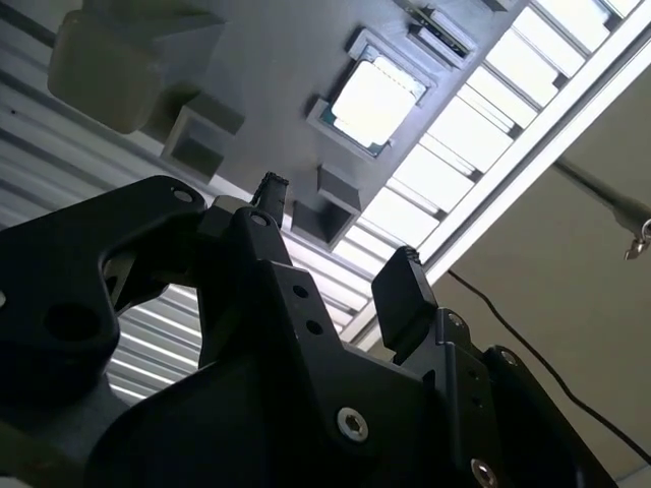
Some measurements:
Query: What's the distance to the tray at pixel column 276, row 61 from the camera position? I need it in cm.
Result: 25.0 centimetres, roughly.
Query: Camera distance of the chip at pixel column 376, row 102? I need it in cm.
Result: Its depth is about 24.9 centimetres.
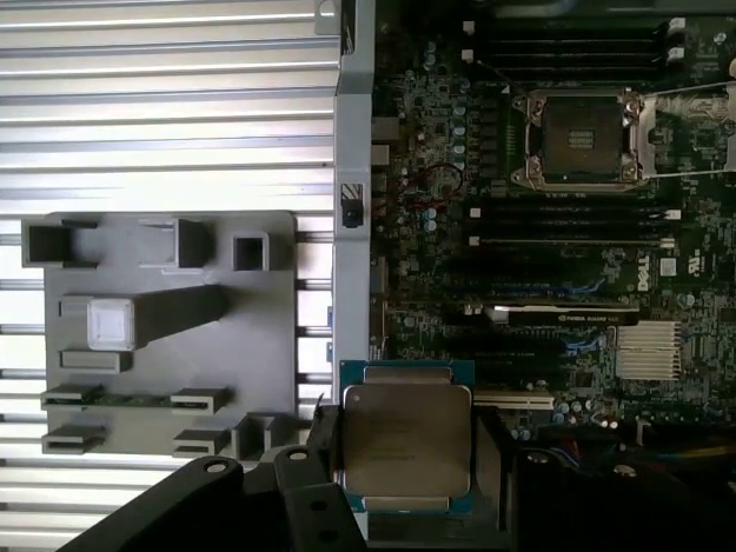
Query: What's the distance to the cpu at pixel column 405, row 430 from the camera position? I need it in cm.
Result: 15.5 centimetres, roughly.
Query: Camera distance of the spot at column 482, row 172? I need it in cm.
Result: Its depth is about 35.4 centimetres.
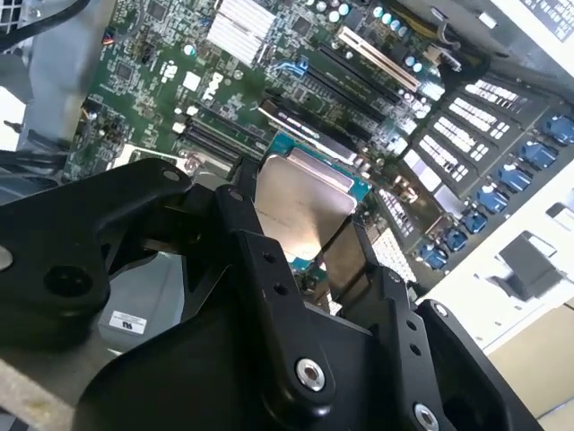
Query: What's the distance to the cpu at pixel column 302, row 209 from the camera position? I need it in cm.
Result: 14.1 centimetres, roughly.
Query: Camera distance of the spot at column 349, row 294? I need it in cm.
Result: Its depth is about 12.7 centimetres.
